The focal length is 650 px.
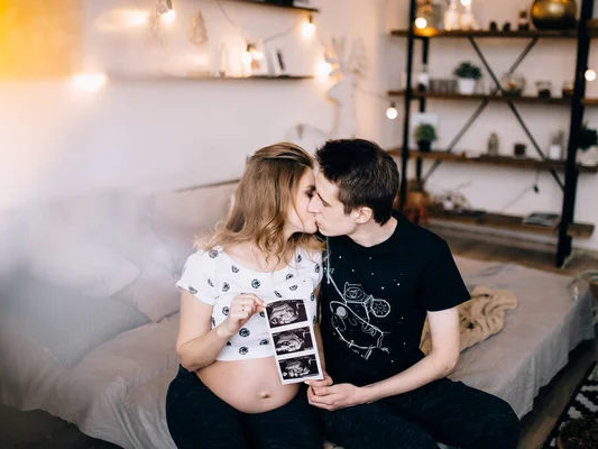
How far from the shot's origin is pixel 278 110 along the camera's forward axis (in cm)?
383

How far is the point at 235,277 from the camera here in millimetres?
1565

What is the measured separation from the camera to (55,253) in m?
2.24

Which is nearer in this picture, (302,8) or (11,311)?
(11,311)

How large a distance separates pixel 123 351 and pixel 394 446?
3.32ft

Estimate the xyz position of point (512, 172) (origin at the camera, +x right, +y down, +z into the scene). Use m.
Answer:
(1.55, -0.38, 4.72)

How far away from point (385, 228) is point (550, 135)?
10.8 feet

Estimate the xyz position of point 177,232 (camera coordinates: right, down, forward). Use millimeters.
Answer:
(-505, 35, 2708)

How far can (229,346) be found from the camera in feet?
5.13

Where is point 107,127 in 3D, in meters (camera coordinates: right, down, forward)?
(-0.83, -0.42, 2.80)

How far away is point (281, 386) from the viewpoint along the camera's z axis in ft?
5.13

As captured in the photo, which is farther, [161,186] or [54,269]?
[161,186]

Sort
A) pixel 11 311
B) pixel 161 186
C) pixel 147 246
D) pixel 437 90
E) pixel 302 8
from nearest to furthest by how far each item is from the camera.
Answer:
pixel 11 311 < pixel 147 246 < pixel 161 186 < pixel 302 8 < pixel 437 90

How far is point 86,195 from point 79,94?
1.36 feet

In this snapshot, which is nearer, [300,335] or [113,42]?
[300,335]

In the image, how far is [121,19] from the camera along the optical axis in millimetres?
2779

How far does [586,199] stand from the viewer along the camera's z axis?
14.4ft

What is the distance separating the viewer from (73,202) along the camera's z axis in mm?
2497

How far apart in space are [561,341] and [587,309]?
393 millimetres

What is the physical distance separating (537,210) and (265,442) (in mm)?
3666

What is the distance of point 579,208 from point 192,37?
2870 millimetres

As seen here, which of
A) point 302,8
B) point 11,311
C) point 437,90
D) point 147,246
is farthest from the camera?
point 437,90

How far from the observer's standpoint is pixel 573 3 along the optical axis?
3968 mm
